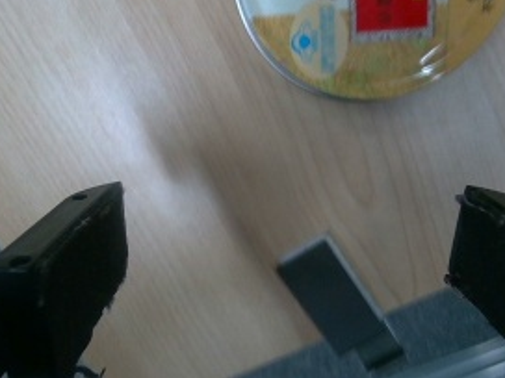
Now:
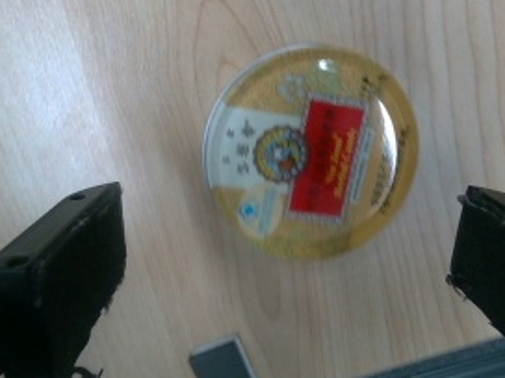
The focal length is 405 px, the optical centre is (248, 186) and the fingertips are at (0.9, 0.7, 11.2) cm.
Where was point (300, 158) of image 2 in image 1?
out of view
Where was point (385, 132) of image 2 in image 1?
out of view
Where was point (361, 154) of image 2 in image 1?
out of view
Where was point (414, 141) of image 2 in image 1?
out of view
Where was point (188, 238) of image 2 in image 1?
[244, 120]
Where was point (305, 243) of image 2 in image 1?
[387, 74]
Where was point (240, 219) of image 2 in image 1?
[296, 56]
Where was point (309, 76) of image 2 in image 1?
out of view
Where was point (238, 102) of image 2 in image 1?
out of view
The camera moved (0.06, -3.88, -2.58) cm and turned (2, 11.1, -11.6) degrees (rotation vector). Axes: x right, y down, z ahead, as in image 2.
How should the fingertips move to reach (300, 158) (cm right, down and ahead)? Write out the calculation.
In image 1: out of view, so can't triangulate
Estimated depth: about 12.8 cm
Right of the camera = (x - centre x) * depth / focal length = (300 - 248) * 12.8 / 405 = 1.6 cm
Down from the camera = (y - centre y) * depth / focal length = (158 - 186) * 12.8 / 405 = -0.9 cm
From the fingertips = (right, down, depth) - fingertips = (1.6, -0.9, 12.8) - (0.9, 0.7, 11.2) = (0.7, -1.6, 1.6) cm
Would closing now pinch that exact spot? no
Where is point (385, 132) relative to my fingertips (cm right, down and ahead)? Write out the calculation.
In image 1: out of view, so can't triangulate
Estimated depth: about 12.9 cm
Right of the camera = (x - centre x) * depth / focal length = (385 - 248) * 12.9 / 405 = 4.4 cm
Down from the camera = (y - centre y) * depth / focal length = (132 - 186) * 12.9 / 405 = -1.7 cm
From the fingertips = (right, down, depth) - fingertips = (4.4, -1.7, 12.9) - (0.9, 0.7, 11.2) = (3.5, -2.4, 1.7) cm
Would closing now pinch that exact spot? no
